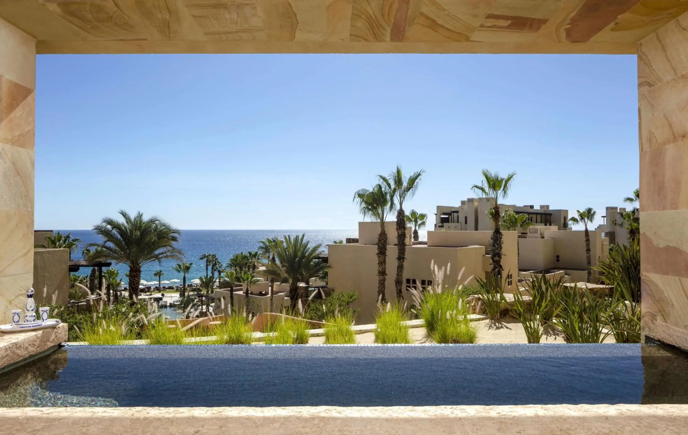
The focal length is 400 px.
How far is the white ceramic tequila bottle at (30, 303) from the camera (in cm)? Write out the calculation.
Endpoints: (30, 287), (30, 323)
Real size ~ 30.2 cm
Size in the image = 323 - 287 = 36 px
Depth = focal length * real size / size in the image = 400 * 30.2 / 36 = 335.6 cm
